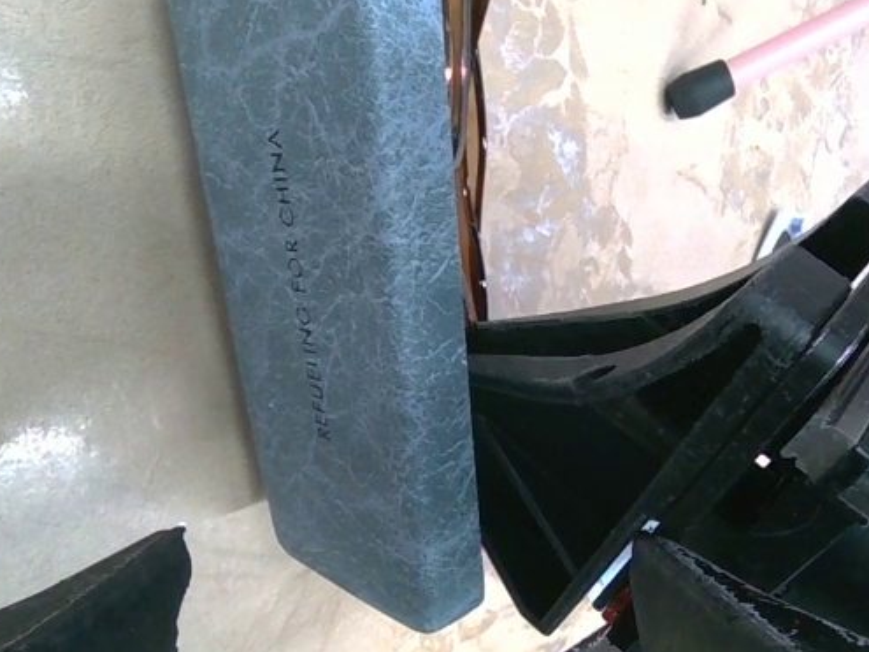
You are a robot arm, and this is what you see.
- left or right from the fingertips to the grey case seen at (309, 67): left
- forward gap from the gripper tips along the gripper's axis to the grey case (inches): 2
